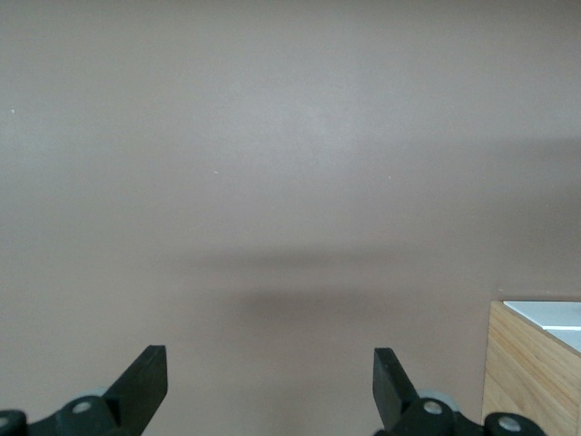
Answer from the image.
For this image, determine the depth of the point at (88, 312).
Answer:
Approx. 59.2 centimetres.
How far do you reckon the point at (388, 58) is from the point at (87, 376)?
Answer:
Approx. 72.6 centimetres.
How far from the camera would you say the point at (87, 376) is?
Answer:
Approx. 60.8 centimetres.
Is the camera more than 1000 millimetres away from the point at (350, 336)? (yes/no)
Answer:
No.
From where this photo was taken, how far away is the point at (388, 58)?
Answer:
Approx. 53.0 centimetres.
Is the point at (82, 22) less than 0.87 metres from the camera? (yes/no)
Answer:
Yes.
